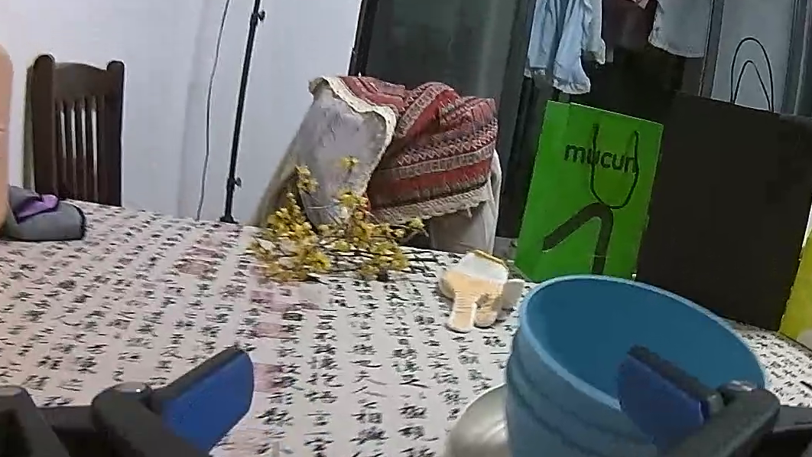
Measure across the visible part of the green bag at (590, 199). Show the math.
Actual span: about 19.3 cm
Opposite edges: (529, 186), (647, 211)
Apparent span = sqrt((647 - 529)^2 + (211 - 186)^2) = 121 px
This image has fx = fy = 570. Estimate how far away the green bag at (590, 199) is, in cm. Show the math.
Distance from the camera = focal length * actual span / apparent span = 570 * 19.3 / 121 = 90.9 cm
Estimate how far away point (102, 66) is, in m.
1.179
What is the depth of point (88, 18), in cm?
104.2
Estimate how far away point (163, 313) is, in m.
0.507
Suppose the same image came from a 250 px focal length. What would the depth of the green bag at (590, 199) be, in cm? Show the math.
Distance from the camera = focal length * actual span / apparent span = 250 * 19.3 / 121 = 39.9 cm
